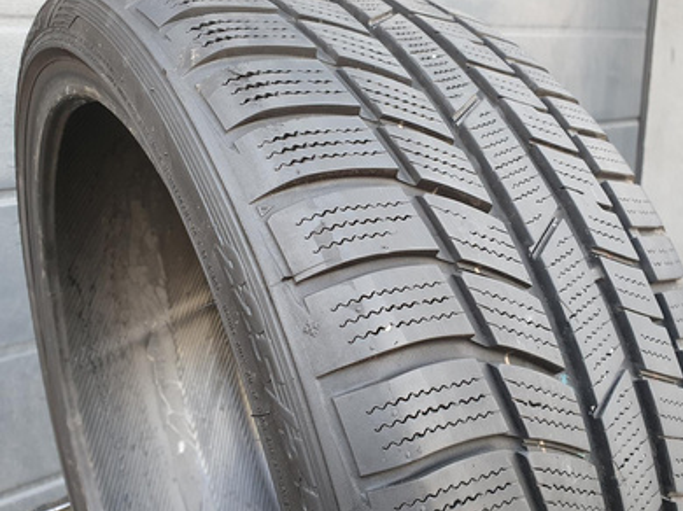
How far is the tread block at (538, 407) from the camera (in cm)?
20.4
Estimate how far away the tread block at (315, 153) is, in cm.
20.7
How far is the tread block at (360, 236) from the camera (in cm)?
19.7
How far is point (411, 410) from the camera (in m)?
0.179
